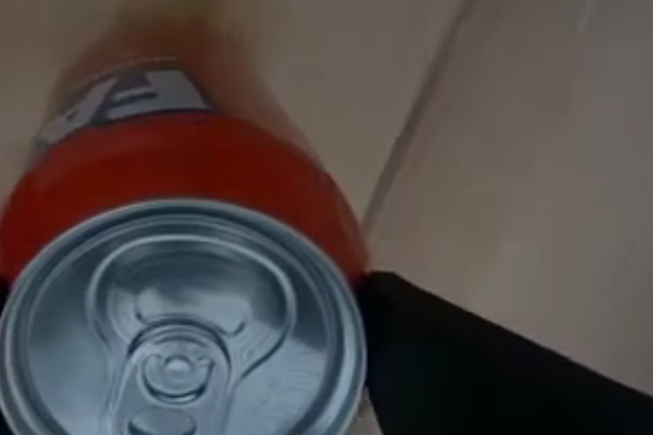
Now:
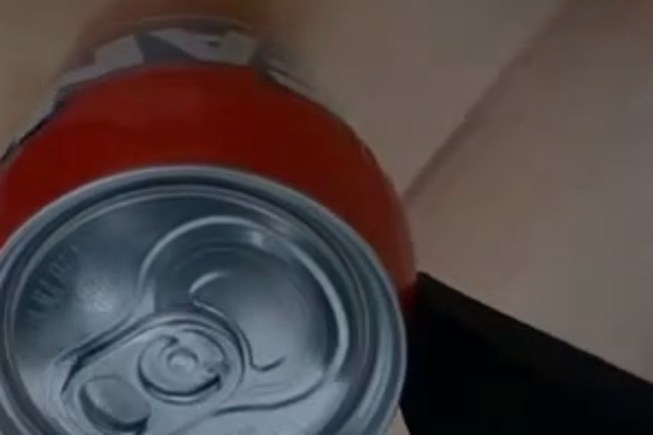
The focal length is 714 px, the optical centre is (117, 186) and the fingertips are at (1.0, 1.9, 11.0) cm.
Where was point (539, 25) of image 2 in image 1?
out of view
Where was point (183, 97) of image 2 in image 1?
[130, 147]
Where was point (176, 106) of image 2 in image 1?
[125, 155]
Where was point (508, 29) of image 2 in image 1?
[435, 0]
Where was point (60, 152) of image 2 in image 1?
[33, 214]
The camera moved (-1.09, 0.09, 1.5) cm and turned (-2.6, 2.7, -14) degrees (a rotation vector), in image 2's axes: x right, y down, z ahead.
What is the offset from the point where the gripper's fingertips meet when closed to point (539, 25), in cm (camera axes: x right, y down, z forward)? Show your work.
In image 1: out of view, so can't triangulate
Depth ≈ 18.9 cm
Right of the camera = (x - centre x) × depth / focal length = (539 - 117) × 18.9 / 714 = 11.2 cm
Down from the camera = (y - centre y) × depth / focal length = (25 - 186) × 18.9 / 714 = -4.3 cm
Offset = (right, down, depth) - fingertips = (11.2, -4.3, 18.9) - (1.0, 1.9, 11.0) = (10.2, -6.2, 7.9) cm
Is that point where the fingertips would close? no
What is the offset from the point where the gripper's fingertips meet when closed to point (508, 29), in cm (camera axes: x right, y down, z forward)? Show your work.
In image 1: (435, 0)
Lens distortion: small
With the camera's turn undone = (435, 0) rotated by (2.6, -2.7, 14) degrees = (438, 48)
Disparity in x = 438 - 508 = -70 px
Pixels from centre = 438 - 117 = 321 px
Depth = (focal length × move right - pixels from centre × move ahead) / disparity = (714 × (-1.09) - 321 × 1.5) / (-70) = (-778.26 - 481.5) / (-70) = -1259.76 / (-70) = 18.0 cm
Right of the camera = (x - centre x) × depth / focal length = (508 - 117) × 18.0 / 714 = 9.9 cm
Down from the camera = (y - centre y) × depth / focal length = (29 - 186) × 18.0 / 714 = -4.0 cm
Offset = (right, down, depth) - fingertips = (9.9, -4.0, 18.0) - (1.0, 1.9, 11.0) = (8.9, -5.9, 7.0) cm
Is that point where the fingertips would close? no
